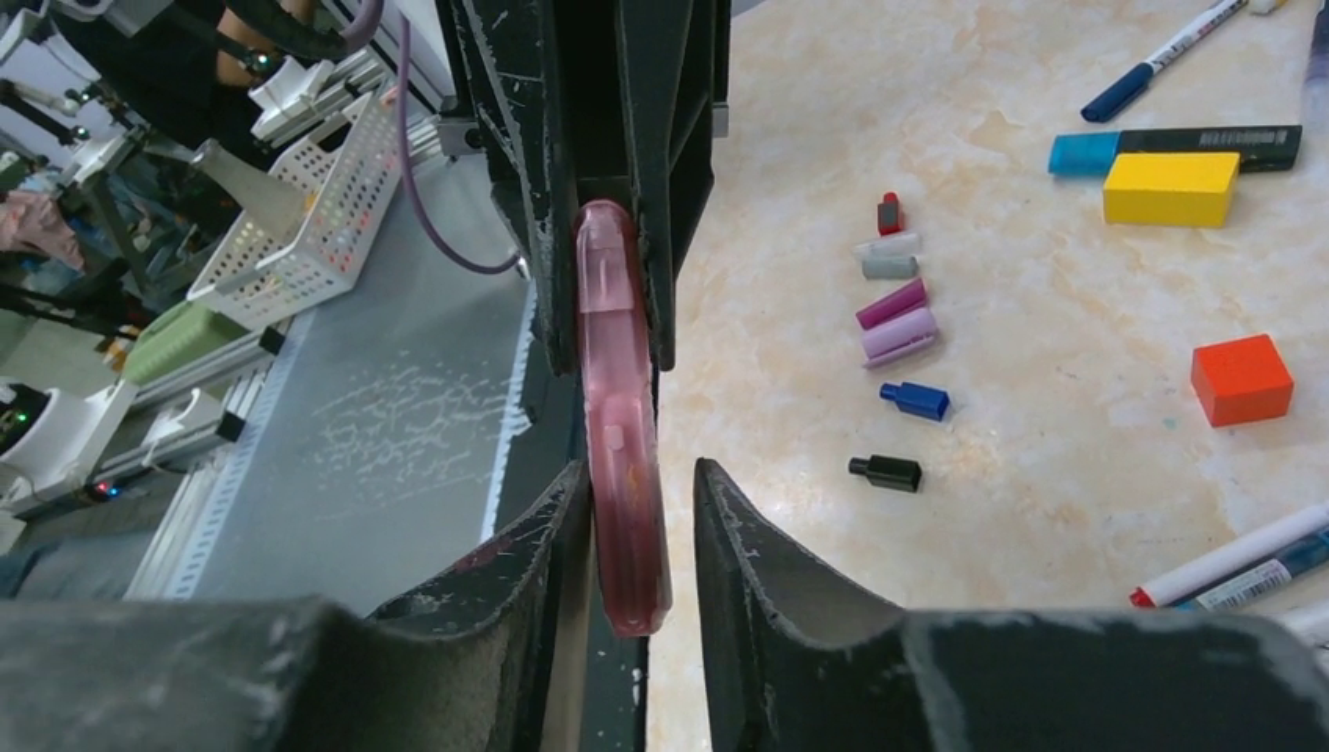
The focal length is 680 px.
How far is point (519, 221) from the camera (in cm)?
17.0
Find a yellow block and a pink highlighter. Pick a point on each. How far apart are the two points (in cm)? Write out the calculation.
Yellow block: pixel (1165, 188), depth ~ 32.4 cm
Pink highlighter: pixel (633, 583), depth ~ 12.3 cm
Offset across the image ~ 28.0 cm
Depth offset = 32.4 - 12.3 = 20.1 cm
Total distance = sqrt(offset across the image**2 + depth offset**2) = sqrt(28.0**2 + 20.1**2) = 34.5 cm
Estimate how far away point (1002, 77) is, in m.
0.46
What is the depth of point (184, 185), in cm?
300.8
